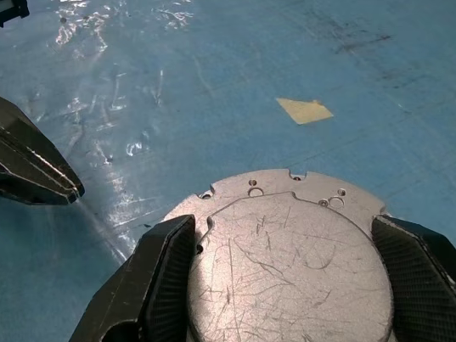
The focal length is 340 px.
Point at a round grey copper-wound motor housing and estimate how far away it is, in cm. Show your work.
Position in the image: (291, 295)
Endpoints: (188, 295), (387, 277)
Size in pixels = sqrt((387 - 188)^2 + (295 - 277)^2) = 200 px
True size ≈ 5.1 cm
Distance = focal length * true size / size in pixels = 340 * 5.1 / 200 = 8.7 cm
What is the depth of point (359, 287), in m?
0.09
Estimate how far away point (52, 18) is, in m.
0.28
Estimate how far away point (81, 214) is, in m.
0.16
